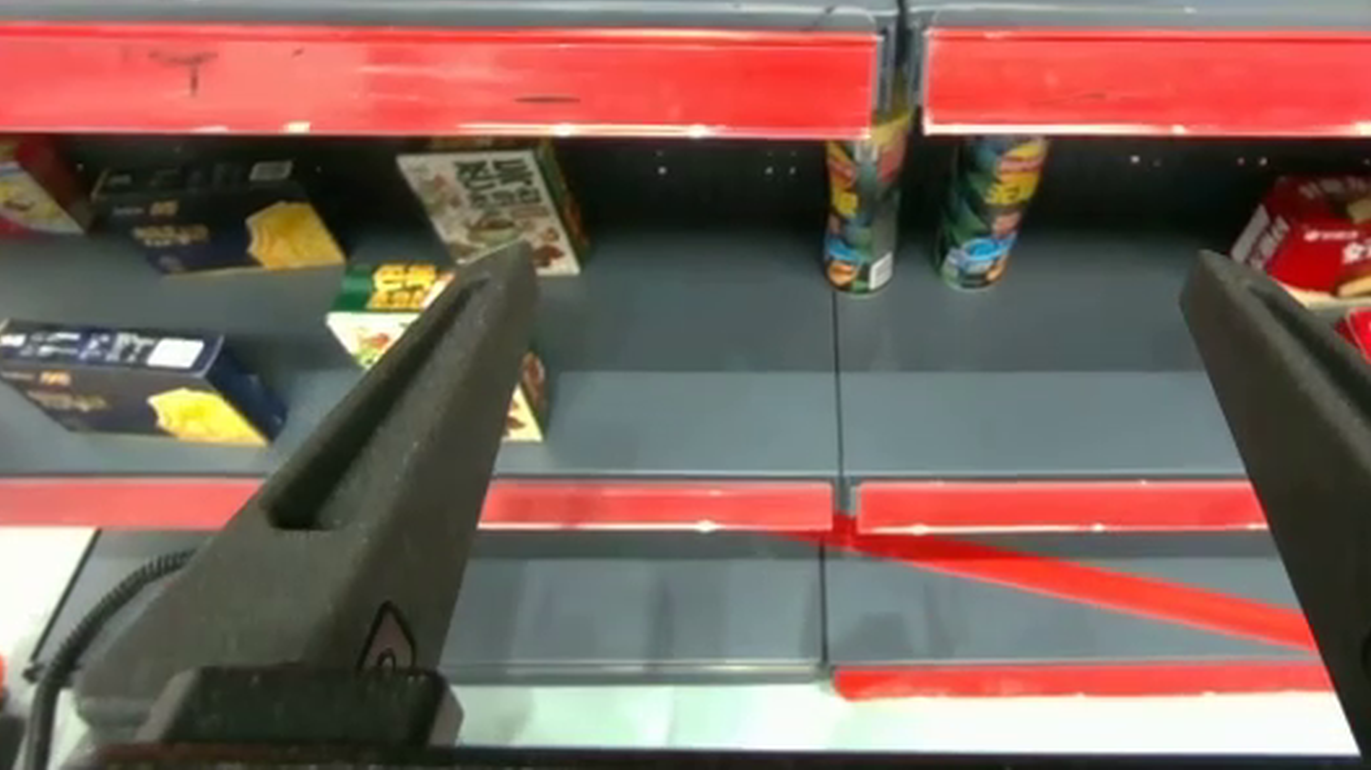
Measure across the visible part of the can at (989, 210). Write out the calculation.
Physical size ≈ 6.0 cm
Opposite edges: (945, 201), (1021, 217)
Size in pixels = √((1021 - 945)² + (217 - 201)²) = 78 px
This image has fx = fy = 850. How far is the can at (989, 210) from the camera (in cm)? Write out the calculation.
Depth = focal length × physical size / size in pixels = 850 × 6.0 / 78 = 65.4 cm
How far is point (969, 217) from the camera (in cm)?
66.2
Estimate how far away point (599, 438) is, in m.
0.633
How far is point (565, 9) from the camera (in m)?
0.323
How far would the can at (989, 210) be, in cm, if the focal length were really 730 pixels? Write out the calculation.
Depth = focal length × physical size / size in pixels = 730 × 6.0 / 78 = 56.2 cm
